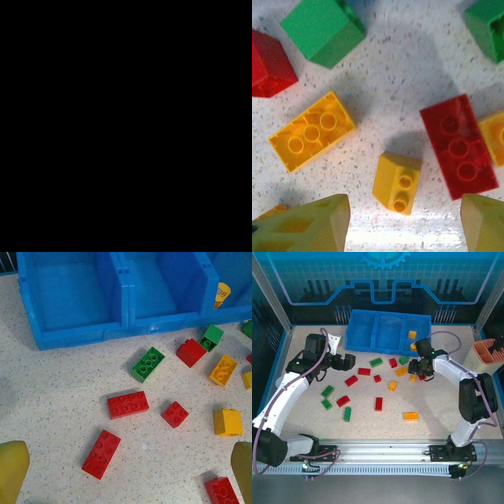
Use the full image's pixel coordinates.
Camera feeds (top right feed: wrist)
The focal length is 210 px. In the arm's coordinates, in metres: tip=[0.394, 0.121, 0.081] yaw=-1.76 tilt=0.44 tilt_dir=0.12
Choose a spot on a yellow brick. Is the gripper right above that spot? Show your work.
Yellow brick: at (395, 180)
Where the gripper would land: (413, 180)
Offset right in the picture ≈ -0.011 m
Offset up in the picture ≈ -0.001 m
Picture right, in the arm's axes = (cos(yaw), sin(yaw)) = (cos(-1.76), sin(-1.76)) = (-0.188, -0.982)
Picture up, in the arm's axes = (-sin(yaw), cos(yaw)) = (0.982, -0.188)
Move = offset right × picture right + offset up × picture up = -0.011 × (-0.188, -0.982) + (-0.001) × (0.982, -0.188) = (0.001, 0.011) m
New position = tip + move = (0.394, 0.121) + (0.001, 0.011) = (0.395, 0.132) m
Distance to move = √(0.001² + 0.011²) = 0.011 m
Lined up (within 0.02 m)? 0.011 < 0.02, so yes
